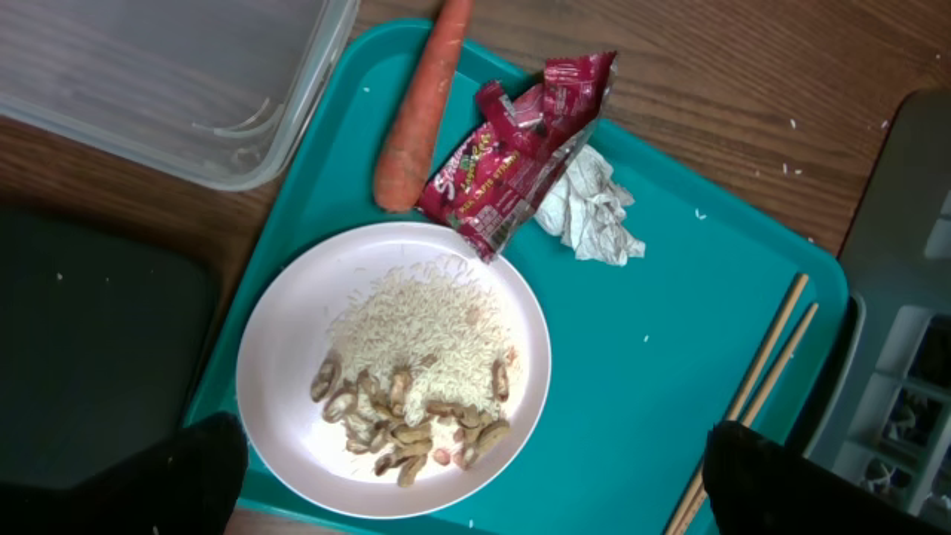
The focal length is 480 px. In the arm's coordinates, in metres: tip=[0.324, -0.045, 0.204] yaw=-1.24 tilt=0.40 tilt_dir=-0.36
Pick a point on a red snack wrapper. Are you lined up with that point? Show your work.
Red snack wrapper: at (513, 149)
Where the gripper would land: (386, 275)
Gap right in the image ≈ 0.073 m
Gap up in the image ≈ 0.074 m
Image right, in the arm's axes = (cos(yaw), sin(yaw)) = (cos(-1.24), sin(-1.24)) = (0.325, -0.946)
Image up, in the arm's axes = (-sin(yaw), cos(yaw)) = (0.946, 0.325)
Move = gap right · image right + gap up · image up = 0.073 · (0.325, -0.946) + 0.074 · (0.946, 0.325) = (0.094, -0.045) m
Target = tip + move = (0.324, -0.045) + (0.094, -0.045) = (0.418, -0.090) m
Length of the move = √(0.094² + (-0.045)²) = 0.104 m
Lined up (within 0.02 m)? 0.104 ≥ 0.02, so no
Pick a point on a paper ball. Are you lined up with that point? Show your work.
Paper ball: at (595, 216)
Where the gripper would land: (386, 275)
Gap right in the image ≈ 0.118 m
Gap up in the image ≈ 0.037 m
Image right, in the arm's axes = (cos(yaw), sin(yaw)) = (cos(-1.24), sin(-1.24)) = (0.325, -0.946)
Image up, in the arm's axes = (-sin(yaw), cos(yaw)) = (0.946, 0.325)
Move = gap right · image right + gap up · image up = 0.118 · (0.325, -0.946) + 0.037 · (0.946, 0.325) = (0.073, -0.100) m
Target = tip + move = (0.324, -0.045) + (0.073, -0.100) = (0.397, -0.145) m
Length of the move = √(0.073² + (-0.100)²) = 0.124 m
Lined up (within 0.02 m)? 0.124 ≥ 0.02, so no
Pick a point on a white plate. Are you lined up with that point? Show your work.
White plate: at (284, 388)
Where the gripper would land: (386, 275)
Gap right in the image ≈ -0.061 m
Gap up in the image ≈ -0.066 m
Image right, in the arm's axes = (cos(yaw), sin(yaw)) = (cos(-1.24), sin(-1.24)) = (0.325, -0.946)
Image up, in the arm's axes = (-sin(yaw), cos(yaw)) = (0.946, 0.325)
Move = gap right · image right + gap up · image up = -0.061 · (0.325, -0.946) + (-0.066) · (0.946, 0.325) = (-0.082, 0.036) m
Target = tip + move = (0.324, -0.045) + (-0.082, 0.036) = (0.242, -0.009) m
Length of the move = √((-0.082)² + 0.036²) = 0.090 m
Lined up (within 0.02 m)? 0.090 ≥ 0.02, so no
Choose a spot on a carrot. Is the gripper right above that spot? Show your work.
Carrot: at (424, 110)
Where the gripper would land: (386, 275)
Gap right in the image ≈ 0.020 m
Gap up in the image ≈ 0.092 m
Image right, in the arm's axes = (cos(yaw), sin(yaw)) = (cos(-1.24), sin(-1.24)) = (0.325, -0.946)
Image up, in the arm's axes = (-sin(yaw), cos(yaw)) = (0.946, 0.325)
Move = gap right · image right + gap up · image up = 0.020 · (0.325, -0.946) + 0.092 · (0.946, 0.325) = (0.094, 0.011) m
Target = tip + move = (0.324, -0.045) + (0.094, 0.011) = (0.418, -0.034) m
Length of the move = √(0.094² + 0.011²) = 0.095 m
Lined up (within 0.02 m)? 0.095 ≥ 0.02, so no
